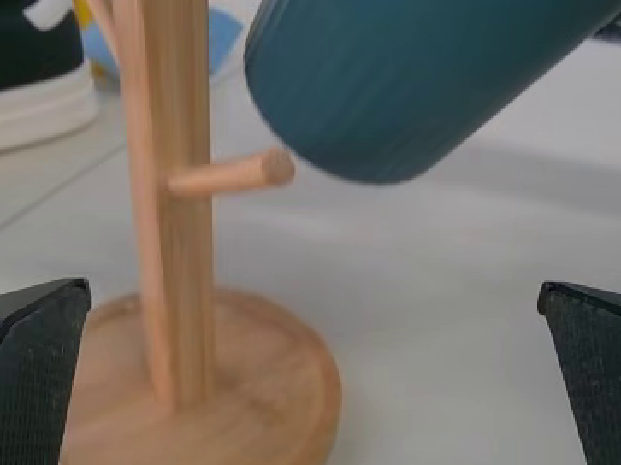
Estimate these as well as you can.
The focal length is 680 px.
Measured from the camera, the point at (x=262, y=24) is 18.6 cm away.
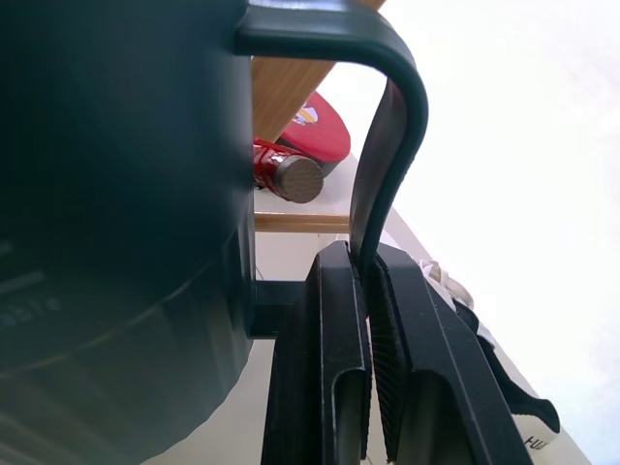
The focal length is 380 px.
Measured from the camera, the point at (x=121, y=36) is 4.6 cm away.
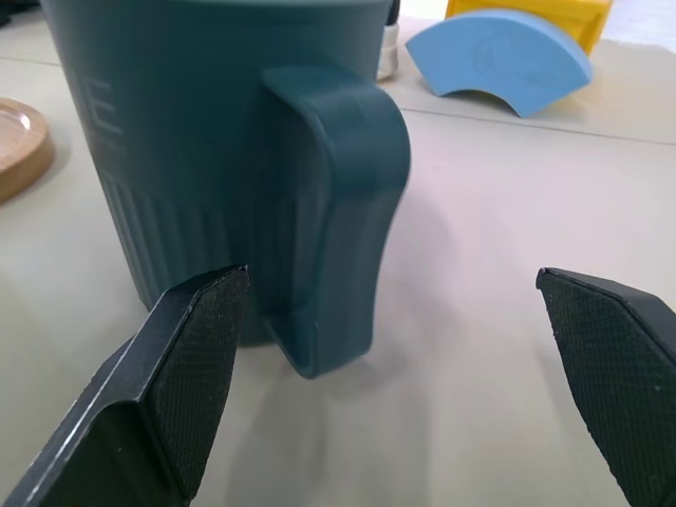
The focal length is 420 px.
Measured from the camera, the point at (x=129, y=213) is 10.5 cm away.
